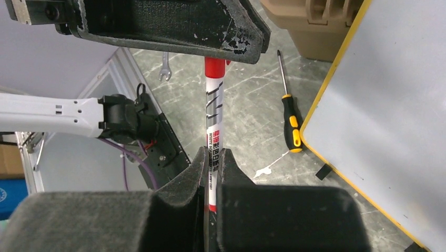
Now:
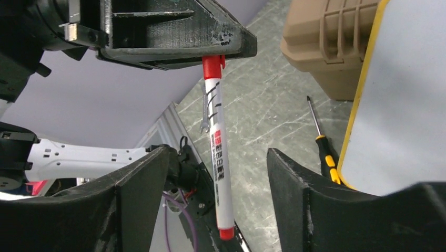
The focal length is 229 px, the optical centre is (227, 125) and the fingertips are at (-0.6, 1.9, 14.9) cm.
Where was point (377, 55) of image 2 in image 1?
[366, 24]
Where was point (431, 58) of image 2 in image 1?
[420, 37]
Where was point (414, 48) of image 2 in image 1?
[406, 23]
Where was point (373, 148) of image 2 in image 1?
[338, 117]
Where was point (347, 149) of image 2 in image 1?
[313, 114]
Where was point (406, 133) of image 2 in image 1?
[374, 108]
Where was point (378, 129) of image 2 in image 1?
[348, 100]
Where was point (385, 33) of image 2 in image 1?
[379, 3]
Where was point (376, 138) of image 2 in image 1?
[343, 108]
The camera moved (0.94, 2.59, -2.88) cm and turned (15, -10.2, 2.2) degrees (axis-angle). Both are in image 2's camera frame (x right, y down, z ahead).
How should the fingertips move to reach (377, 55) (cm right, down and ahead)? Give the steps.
Same point in image 1: (366, 24)
Lens distortion: small
With the camera's turn undone = (366, 24) rotated by (-15, 10.2, -2.2) degrees = (410, 75)
Parallax in x = 410 - 377 = 33 px
Pixels from centre = 410 - 227 = 183 px
Depth = (focal length * move right - pixels from centre * move ahead) / parallax = (229 * 0.94 - 183 * (-2.88)) / 33 = (215.26 - (-527.04)) / 33 = 742.3 / 33 = 22.5 cm
Right of the camera ~ 15.0 cm
Down from the camera ~ -6.9 cm
From the fingertips = (right, down, depth) - fingertips = (15.0, -6.9, 22.5) - (-0.6, 1.9, 14.9) = (15.6, -8.8, 7.6) cm
Is that point where the fingertips would close? no
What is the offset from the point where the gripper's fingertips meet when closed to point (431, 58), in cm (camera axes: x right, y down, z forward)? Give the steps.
Same point in image 1: (420, 37)
Lens distortion: small
With the camera's turn undone = (420, 37) rotated by (-15, 10.2, -2.2) degrees = (480, 83)
Parallax in x = 480 - 431 = 49 px
Pixels from centre = 480 - 227 = 253 px
Depth = (focal length * move right - pixels from centre * move ahead) / parallax = (229 * 0.94 - 253 * (-2.88)) / 49 = (215.26 - (-728.64)) / 49 = 943.9 / 49 = 19.3 cm
Right of the camera ~ 17.5 cm
Down from the camera ~ -5.7 cm
From the fingertips = (right, down, depth) - fingertips = (17.5, -5.7, 19.3) - (-0.6, 1.9, 14.9) = (18.1, -7.6, 4.4) cm
Is that point where the fingertips would close? no
